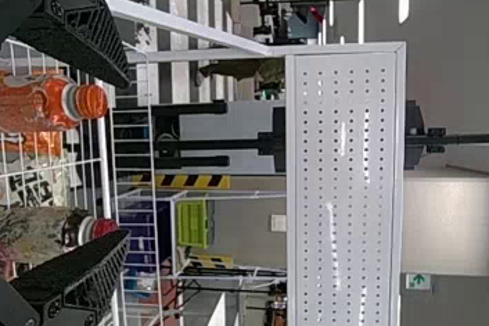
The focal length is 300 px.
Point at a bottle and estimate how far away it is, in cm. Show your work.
Location: (45, 104)
Edge pixels: (51, 73), (53, 130)
Size in the image = sqrt((53 - 51)^2 + (130 - 73)^2) = 57 px
Physical size: about 6.2 cm
Depth = focal length * physical size / size in the image = 300 * 6.2 / 57 = 32.6 cm
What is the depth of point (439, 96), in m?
2.800
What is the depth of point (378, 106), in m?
0.483
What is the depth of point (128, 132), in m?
2.191
